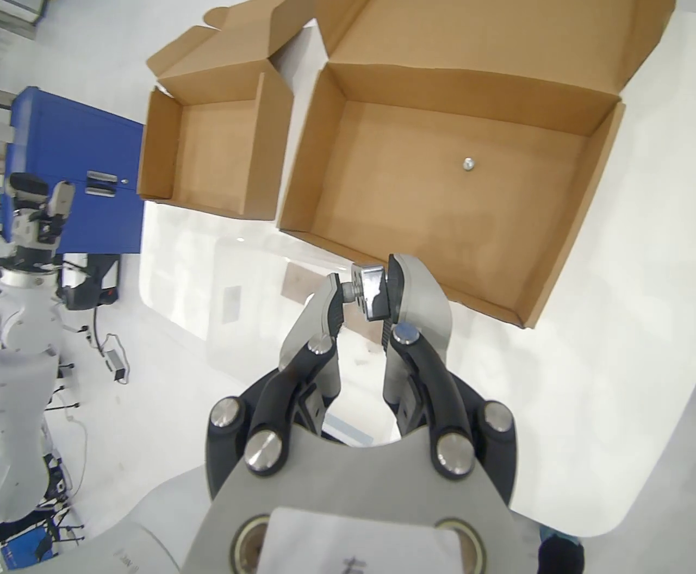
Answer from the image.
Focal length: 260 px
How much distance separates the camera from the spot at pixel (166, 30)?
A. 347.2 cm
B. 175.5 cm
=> B.
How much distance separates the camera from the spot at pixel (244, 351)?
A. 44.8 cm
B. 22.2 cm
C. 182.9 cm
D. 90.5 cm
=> A.
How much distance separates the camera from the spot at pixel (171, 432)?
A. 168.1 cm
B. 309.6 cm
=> A.
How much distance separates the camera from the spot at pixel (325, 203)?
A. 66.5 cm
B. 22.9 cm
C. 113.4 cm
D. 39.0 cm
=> D.
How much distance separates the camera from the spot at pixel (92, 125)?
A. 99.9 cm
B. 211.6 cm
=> A.
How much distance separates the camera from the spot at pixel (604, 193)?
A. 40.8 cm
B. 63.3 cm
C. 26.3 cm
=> C.
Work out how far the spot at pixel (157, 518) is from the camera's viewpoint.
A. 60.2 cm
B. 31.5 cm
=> B.
